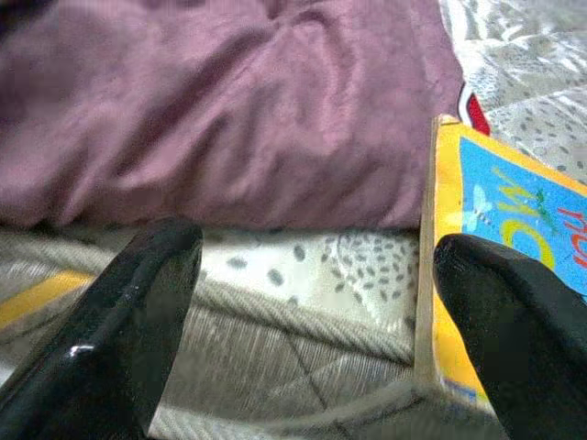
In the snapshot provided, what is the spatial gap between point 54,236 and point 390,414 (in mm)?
153

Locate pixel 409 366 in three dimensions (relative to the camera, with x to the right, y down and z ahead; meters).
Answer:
(0.046, 0.059, 0.149)

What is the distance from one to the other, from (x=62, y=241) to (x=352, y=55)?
15.0 centimetres

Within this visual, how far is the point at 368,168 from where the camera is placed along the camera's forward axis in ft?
0.55

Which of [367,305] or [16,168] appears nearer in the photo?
[16,168]

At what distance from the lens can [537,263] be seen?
0.07 m

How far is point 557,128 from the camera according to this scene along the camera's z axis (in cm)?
31.9

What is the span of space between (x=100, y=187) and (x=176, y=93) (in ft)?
0.14

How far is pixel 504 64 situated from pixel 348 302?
0.35m

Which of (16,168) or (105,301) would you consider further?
(16,168)

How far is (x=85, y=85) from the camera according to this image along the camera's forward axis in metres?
0.12

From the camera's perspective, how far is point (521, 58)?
401mm

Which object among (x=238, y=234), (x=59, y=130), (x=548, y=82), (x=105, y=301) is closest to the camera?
(x=105, y=301)

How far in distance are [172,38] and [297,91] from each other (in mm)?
51

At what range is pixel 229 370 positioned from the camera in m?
0.16

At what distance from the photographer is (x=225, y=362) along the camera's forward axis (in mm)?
154

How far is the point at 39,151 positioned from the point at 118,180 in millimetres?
25

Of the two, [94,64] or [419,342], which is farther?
[419,342]

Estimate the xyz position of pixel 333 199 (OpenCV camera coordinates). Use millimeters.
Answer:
(17, -9, 167)

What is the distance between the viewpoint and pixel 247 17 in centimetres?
16.7

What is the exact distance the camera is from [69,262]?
0.14m

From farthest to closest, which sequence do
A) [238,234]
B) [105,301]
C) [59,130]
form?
[238,234], [59,130], [105,301]

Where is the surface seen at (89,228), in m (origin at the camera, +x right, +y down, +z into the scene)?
(-0.079, 0.004, 0.144)
